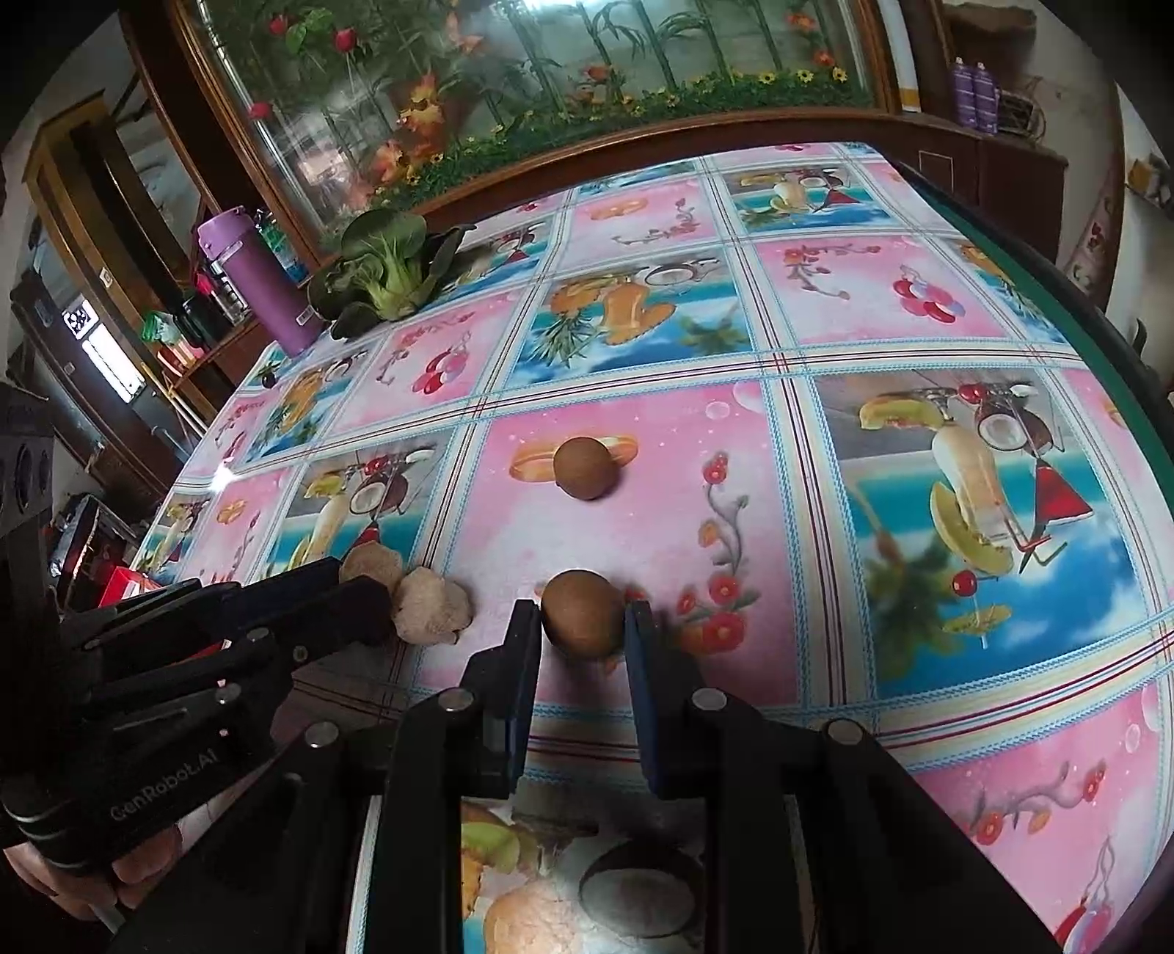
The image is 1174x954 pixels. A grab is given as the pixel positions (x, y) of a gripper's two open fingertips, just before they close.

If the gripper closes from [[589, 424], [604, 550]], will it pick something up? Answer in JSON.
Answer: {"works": true}

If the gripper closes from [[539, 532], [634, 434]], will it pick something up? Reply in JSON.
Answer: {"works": true}

